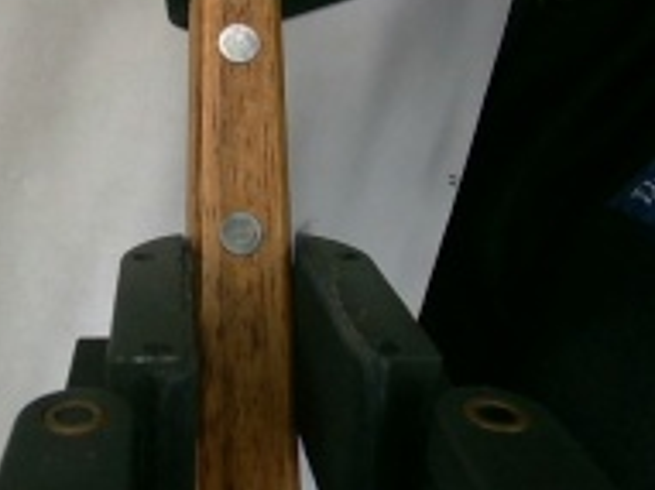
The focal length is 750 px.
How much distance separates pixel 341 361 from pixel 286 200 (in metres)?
0.02

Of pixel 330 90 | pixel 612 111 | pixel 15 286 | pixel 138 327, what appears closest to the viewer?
pixel 138 327

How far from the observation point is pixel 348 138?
0.20m

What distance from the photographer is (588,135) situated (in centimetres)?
28.8

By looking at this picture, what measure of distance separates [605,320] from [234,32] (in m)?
0.21

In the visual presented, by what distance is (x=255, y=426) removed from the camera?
0.271 feet

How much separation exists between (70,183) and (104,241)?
0.02 meters

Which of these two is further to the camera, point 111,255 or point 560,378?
point 560,378

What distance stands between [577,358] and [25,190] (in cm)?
18.7

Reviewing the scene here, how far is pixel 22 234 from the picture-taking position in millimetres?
164

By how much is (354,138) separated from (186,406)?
13.6 centimetres

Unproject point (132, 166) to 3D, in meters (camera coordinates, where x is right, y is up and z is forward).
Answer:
(-0.047, 0.019, 0.176)

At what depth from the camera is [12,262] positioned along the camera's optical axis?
0.16 meters

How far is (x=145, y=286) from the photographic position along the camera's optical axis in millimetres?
83

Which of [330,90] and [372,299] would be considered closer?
[372,299]

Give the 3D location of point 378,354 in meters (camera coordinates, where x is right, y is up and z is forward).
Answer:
(0.004, -0.010, 0.072)

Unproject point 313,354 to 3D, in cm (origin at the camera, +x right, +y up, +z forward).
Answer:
(-0.2, -1.2, 8.4)

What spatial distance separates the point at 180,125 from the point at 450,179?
0.07m

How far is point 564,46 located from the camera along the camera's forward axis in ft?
0.95

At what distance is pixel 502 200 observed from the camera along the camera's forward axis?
0.28 m

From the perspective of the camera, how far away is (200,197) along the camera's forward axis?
0.09 m

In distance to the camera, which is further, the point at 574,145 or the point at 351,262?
the point at 574,145

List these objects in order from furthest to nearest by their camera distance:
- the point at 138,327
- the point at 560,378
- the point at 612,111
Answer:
the point at 612,111 > the point at 560,378 > the point at 138,327
